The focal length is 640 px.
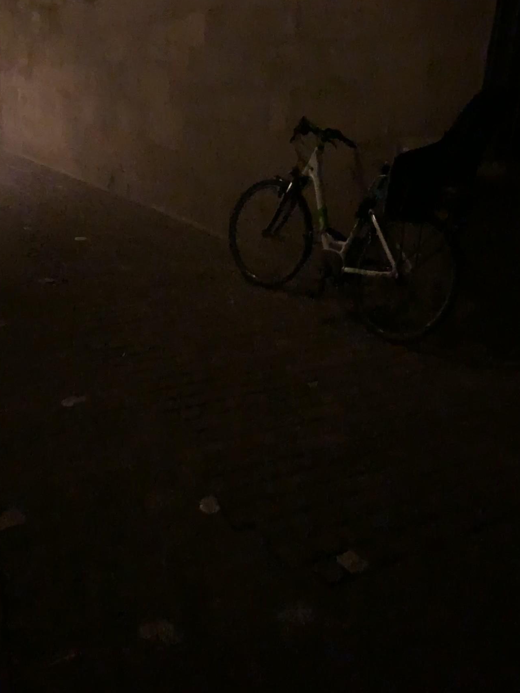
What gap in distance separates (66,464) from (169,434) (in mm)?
411

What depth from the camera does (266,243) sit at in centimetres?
441

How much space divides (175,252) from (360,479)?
3072mm

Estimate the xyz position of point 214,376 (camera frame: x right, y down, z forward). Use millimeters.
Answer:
(-213, 142, 3052)

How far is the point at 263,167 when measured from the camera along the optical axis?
16.1 ft

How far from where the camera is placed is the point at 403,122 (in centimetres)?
377

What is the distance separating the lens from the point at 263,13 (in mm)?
4632

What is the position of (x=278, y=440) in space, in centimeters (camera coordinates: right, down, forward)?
(7, 37, 255)

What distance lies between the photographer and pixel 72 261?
4.68 m

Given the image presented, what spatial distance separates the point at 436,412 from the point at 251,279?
1910 mm

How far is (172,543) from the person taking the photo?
199cm

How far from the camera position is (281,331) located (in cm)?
356

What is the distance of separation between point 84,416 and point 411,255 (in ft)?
6.80

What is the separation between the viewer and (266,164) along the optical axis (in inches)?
192

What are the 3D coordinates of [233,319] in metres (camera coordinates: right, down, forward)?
(-0.15, -0.16, 3.72)

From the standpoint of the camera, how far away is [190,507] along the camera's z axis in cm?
215

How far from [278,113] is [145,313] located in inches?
76.1
